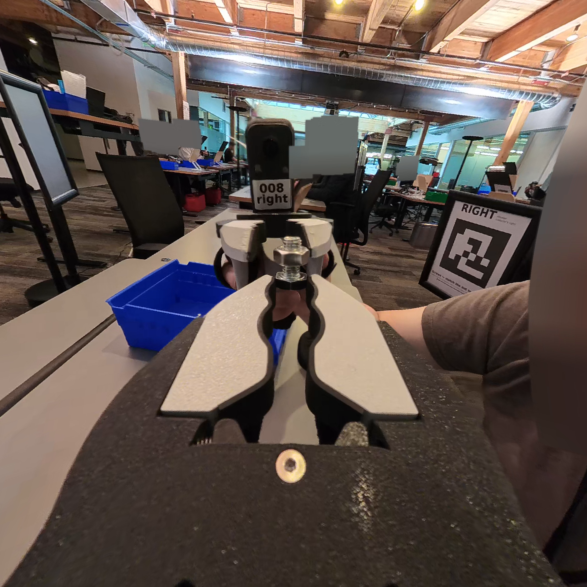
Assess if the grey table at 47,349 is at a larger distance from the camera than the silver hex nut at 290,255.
yes
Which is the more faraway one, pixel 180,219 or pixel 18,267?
pixel 18,267
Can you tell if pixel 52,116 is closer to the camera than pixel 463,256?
no
